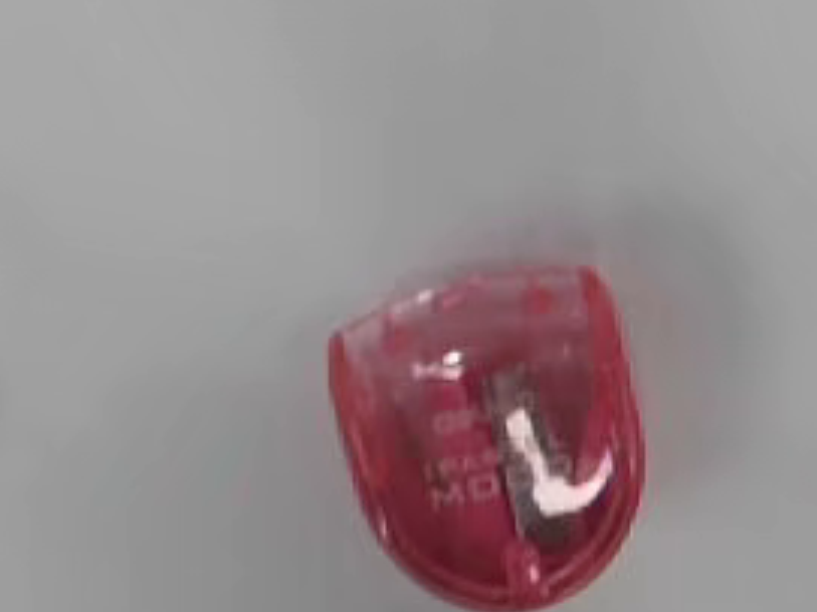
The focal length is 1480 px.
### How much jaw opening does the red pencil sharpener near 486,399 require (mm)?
The real width of the red pencil sharpener near 486,399 is roughly 36 mm.

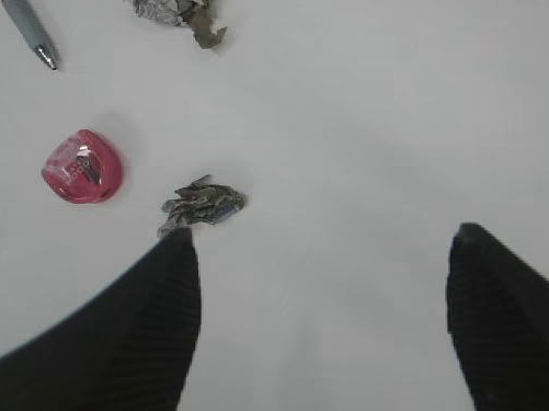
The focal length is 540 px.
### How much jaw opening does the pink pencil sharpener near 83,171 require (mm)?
The real width of the pink pencil sharpener near 83,171 is roughly 41 mm.

